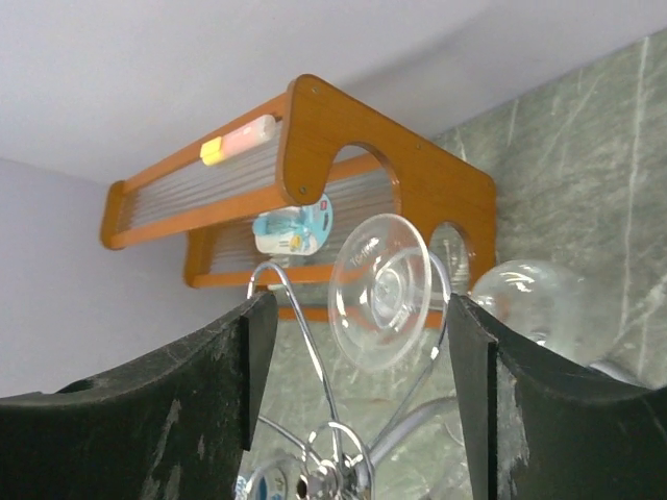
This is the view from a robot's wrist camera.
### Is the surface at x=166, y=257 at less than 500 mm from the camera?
no

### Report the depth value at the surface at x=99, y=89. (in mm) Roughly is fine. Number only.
589

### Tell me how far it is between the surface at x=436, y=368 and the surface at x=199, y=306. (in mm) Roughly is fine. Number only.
521

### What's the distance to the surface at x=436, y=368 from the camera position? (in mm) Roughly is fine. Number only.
566

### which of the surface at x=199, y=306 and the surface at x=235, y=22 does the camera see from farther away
surface at x=199, y=306

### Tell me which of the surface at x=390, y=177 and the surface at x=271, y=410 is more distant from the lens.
surface at x=271, y=410

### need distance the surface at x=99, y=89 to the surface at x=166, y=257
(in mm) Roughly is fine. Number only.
374

